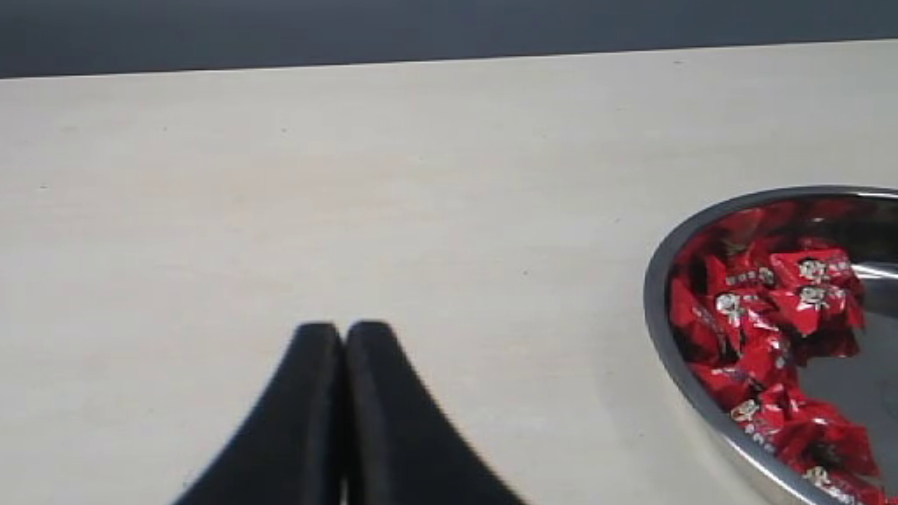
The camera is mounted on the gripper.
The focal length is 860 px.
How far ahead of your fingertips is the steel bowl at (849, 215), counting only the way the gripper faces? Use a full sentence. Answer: The gripper's remaining advance to be level with the steel bowl at (849, 215) is 12.4in.
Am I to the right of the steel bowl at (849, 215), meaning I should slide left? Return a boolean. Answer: false
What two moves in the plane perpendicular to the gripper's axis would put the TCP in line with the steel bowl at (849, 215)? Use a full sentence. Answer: The in-plane displacement from the gripper axis to the steel bowl at (849, 215) amounts to 10.5in right and 4.6in down.
